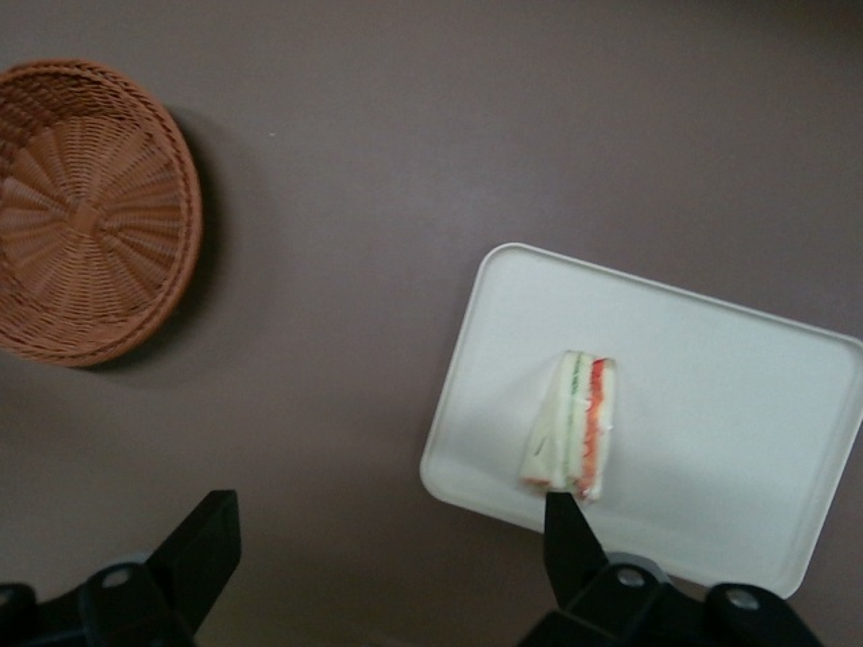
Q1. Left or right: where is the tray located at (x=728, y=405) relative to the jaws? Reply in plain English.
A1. To center on the tray located at (x=728, y=405), the arm must translate right.

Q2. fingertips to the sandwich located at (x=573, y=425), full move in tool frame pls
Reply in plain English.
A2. The TCP reaches the sandwich located at (x=573, y=425) after a tool-frame translation of 13 cm to the right, 8 cm down and 28 cm forward.

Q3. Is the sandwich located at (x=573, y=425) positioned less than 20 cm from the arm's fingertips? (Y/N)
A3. N.

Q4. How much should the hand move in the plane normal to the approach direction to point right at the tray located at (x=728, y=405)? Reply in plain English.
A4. The in-plane displacement from the gripper axis to the tray located at (x=728, y=405) amounts to 29 cm to the right and 7 cm down.

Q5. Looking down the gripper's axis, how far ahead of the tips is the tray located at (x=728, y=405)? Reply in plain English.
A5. Only counting the approach direction, the tray located at (x=728, y=405) is forward of the fingertip plane by 32 cm.

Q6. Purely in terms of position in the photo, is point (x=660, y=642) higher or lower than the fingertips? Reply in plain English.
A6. In the photo, point (x=660, y=642) appears lower than the fingertips.

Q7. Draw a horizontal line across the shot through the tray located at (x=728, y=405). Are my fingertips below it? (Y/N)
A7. Y.

